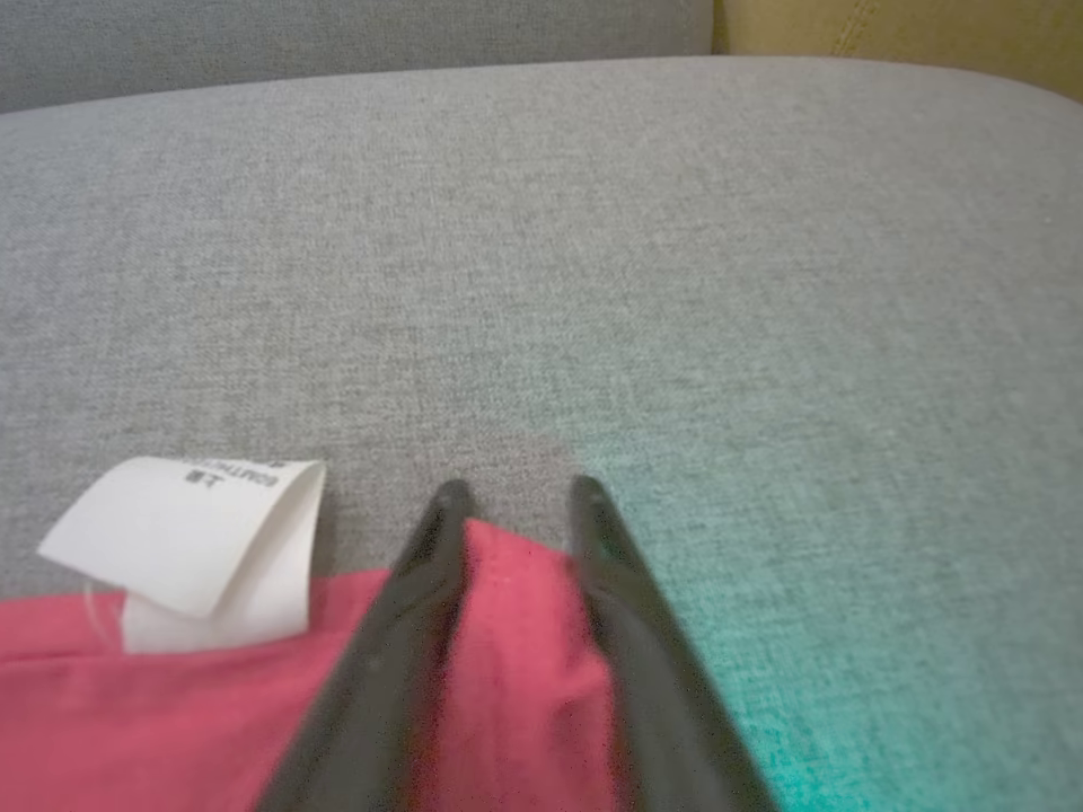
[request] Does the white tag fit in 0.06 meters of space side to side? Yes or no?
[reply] yes
